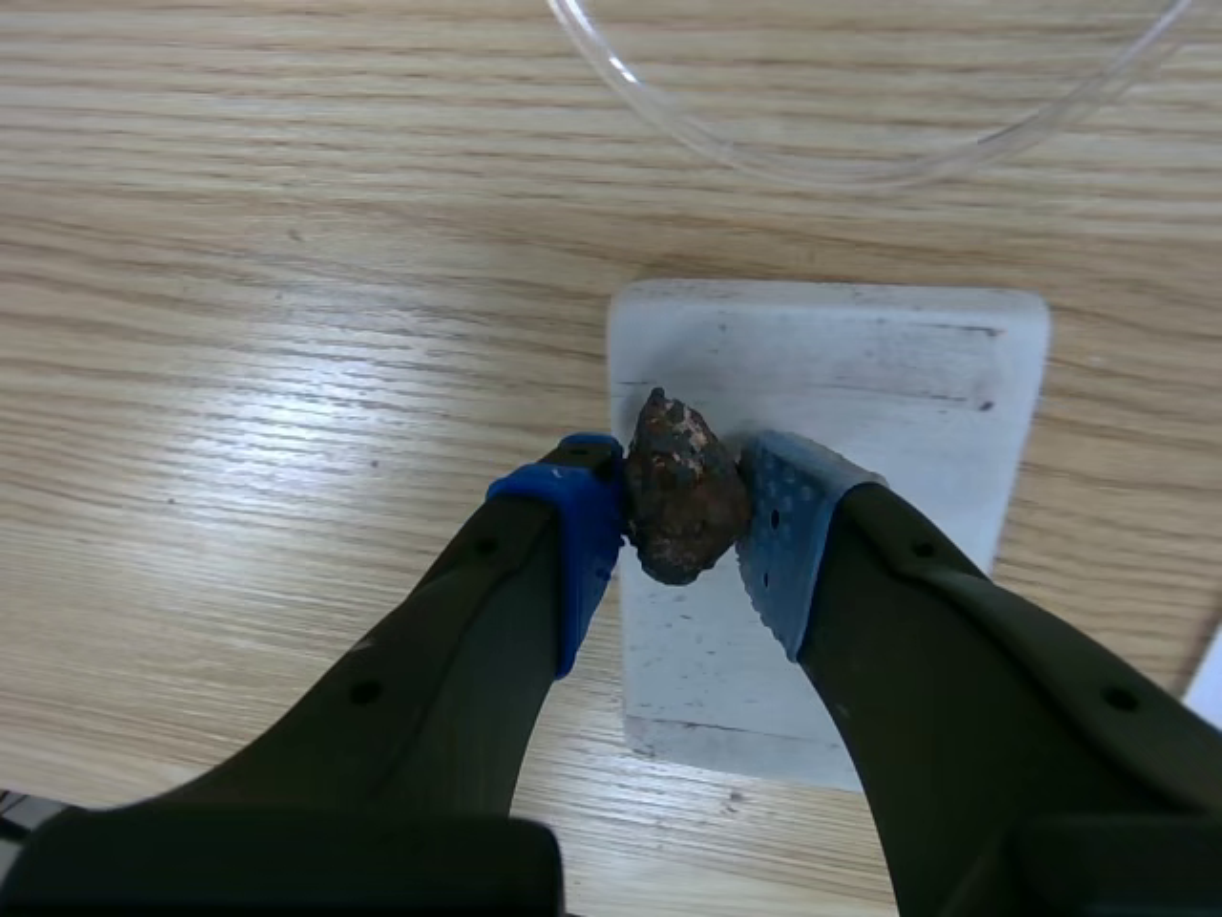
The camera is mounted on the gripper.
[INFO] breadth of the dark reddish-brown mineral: 20mm.
